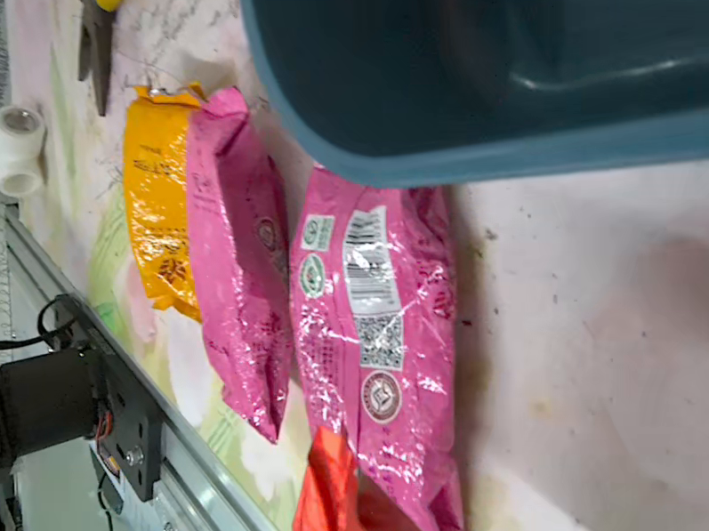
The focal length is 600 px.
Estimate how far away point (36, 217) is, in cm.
57.0
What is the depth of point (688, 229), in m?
0.14
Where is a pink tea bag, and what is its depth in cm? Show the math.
Pixel: (236, 201)
Endpoints: (231, 88), (245, 419)
Size in pixels = √((245 − 231)² + (419 − 88)²) = 331 px
Real size ≈ 12.7 cm
Distance = focal length × real size / size in pixels = 600 × 12.7 / 331 = 23.0 cm
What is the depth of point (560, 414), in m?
0.17
